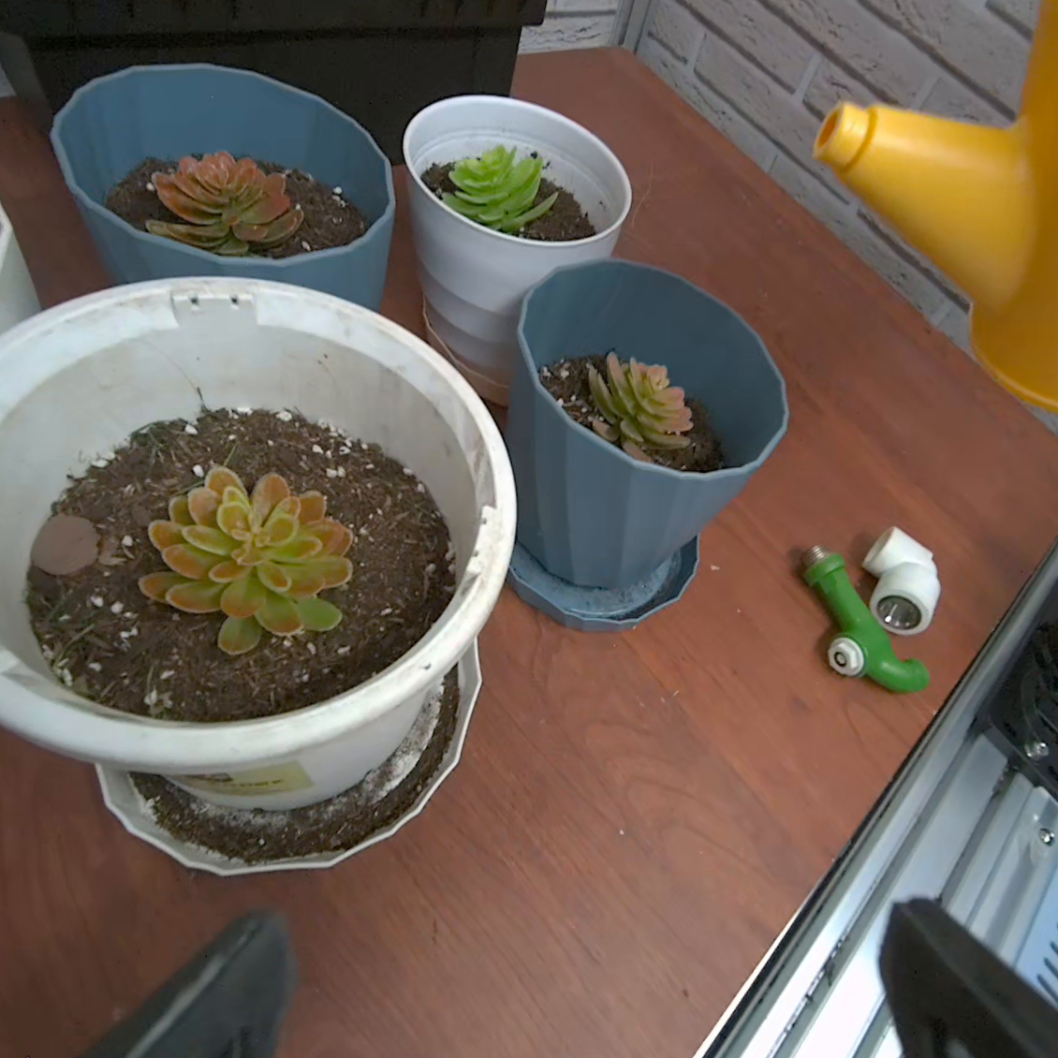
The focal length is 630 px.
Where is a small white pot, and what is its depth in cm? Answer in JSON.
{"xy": [477, 266], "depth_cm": 34.9}
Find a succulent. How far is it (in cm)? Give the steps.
Location: (253, 547)
Edge pixels: (233, 653), (261, 478)
Size in the image = sqrt((261 - 233)^2 + (653 - 478)^2) = 177 px
Real size: about 5.8 cm
Depth = focal length * real size / size in the image = 630 * 5.8 / 177 = 20.6 cm
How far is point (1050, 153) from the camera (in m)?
0.18
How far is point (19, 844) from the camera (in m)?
0.25
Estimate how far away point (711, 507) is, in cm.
30.6
